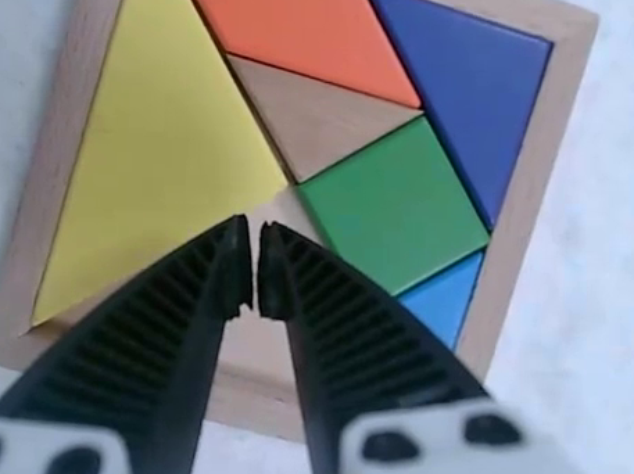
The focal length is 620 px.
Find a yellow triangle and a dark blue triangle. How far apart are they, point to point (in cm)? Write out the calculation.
Yellow triangle: pixel (158, 144), depth ~ 15.4 cm
Dark blue triangle: pixel (462, 92), depth ~ 15.5 cm
Offset across the image ~ 7.6 cm
Depth offset = 15.5 - 15.4 = 0.1 cm
Straight-line distance = sqrt(offset across the image**2 + depth offset**2) = sqrt(7.6**2 + 0.1**2) = 7.6 cm
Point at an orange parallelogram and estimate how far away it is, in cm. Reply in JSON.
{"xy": [283, 7], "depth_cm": 15.2}
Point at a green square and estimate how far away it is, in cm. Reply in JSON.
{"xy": [396, 209], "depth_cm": 15.4}
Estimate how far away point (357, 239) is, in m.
0.155
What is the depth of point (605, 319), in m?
0.165
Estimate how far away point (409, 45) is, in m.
0.154
